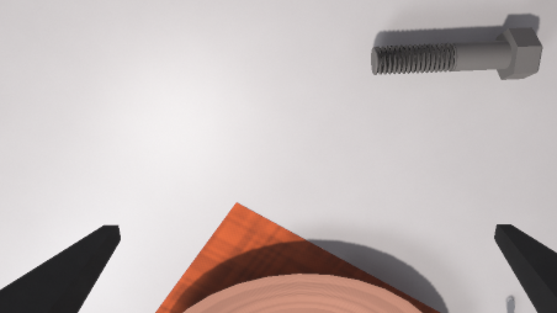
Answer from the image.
> Does the TCP fall short of the bolt after 8.4 in along its heading?
[A] No
[B] Yes
A
> Relative to the hand, does the bolt fall on the left or right?
[A] left
[B] right
B
> How far does the hand have to reach forward to get level with the spot at pixel 180,53?
[A] 10.1 in
[B] 5.3 in
B
